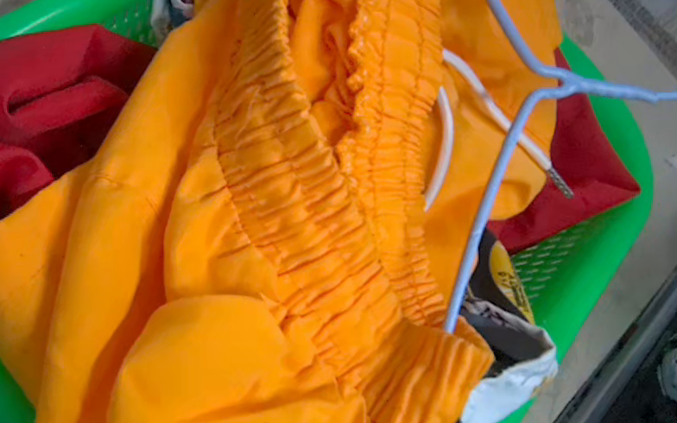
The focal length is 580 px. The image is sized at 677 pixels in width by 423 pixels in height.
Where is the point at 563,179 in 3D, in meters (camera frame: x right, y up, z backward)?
(0.110, 0.015, -0.351)

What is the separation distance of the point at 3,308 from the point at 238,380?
0.258ft

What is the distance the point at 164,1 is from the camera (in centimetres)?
25.9

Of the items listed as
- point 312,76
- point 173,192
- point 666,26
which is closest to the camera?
point 173,192

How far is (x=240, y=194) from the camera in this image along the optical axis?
0.20m

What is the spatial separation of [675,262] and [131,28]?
442mm

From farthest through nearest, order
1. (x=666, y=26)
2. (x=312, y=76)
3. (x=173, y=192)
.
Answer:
(x=666, y=26)
(x=312, y=76)
(x=173, y=192)

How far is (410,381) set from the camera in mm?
205

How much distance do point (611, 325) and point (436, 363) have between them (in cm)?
29.4

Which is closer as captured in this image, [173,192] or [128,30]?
[173,192]

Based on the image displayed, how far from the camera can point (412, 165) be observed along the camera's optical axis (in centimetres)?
24.3

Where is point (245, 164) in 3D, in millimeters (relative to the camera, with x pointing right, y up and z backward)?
(-33, 15, -198)

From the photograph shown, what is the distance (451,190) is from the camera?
262mm

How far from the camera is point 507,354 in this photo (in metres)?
0.25

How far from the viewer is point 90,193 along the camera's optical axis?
0.18 meters

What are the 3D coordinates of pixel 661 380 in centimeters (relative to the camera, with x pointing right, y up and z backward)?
(19.5, -10.2, -43.8)

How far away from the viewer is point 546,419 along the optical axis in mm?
401

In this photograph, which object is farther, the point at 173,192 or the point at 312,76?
the point at 312,76

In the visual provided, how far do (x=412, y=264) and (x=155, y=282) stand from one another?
0.323 feet

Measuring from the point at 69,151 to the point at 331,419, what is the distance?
0.14 metres

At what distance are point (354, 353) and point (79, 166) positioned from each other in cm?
12.5

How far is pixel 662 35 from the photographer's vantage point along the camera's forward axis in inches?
25.35
